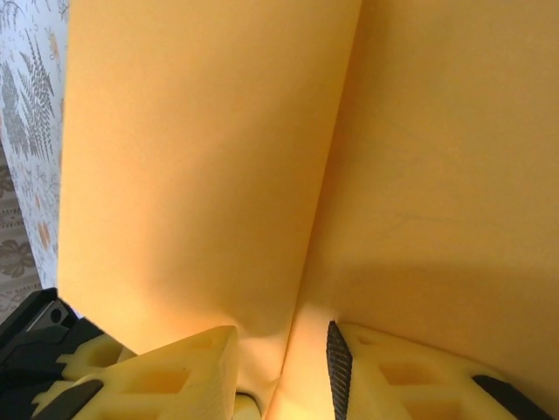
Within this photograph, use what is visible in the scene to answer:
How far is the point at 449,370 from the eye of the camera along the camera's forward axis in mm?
64

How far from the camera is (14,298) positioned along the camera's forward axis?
0.593m

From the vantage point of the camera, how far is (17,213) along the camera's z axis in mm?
602

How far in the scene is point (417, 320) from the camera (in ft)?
0.250

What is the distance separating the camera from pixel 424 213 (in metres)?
0.070

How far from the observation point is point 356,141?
77 mm

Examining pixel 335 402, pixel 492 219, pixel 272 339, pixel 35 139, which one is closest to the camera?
pixel 492 219

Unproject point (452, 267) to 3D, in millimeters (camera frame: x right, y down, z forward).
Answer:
(34, 12, 68)

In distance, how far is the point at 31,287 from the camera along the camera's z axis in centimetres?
61.0

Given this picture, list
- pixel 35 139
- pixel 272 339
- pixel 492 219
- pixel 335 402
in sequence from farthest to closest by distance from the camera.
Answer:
pixel 35 139, pixel 272 339, pixel 335 402, pixel 492 219

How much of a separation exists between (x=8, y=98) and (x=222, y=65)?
1.510 ft

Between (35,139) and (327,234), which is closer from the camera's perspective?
(327,234)

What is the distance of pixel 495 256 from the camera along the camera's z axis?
0.062m

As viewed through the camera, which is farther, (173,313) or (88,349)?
(88,349)

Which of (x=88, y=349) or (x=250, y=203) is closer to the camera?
(x=250, y=203)

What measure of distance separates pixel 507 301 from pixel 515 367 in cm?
1.3

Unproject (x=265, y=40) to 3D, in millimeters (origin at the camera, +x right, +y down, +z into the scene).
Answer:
(-3, -34, 69)

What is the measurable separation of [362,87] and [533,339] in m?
0.058

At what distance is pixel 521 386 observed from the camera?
63 millimetres

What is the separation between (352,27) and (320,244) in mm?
52

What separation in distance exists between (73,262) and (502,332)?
0.344 feet

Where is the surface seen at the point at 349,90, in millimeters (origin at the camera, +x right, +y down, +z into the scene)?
(15, -27, 76)
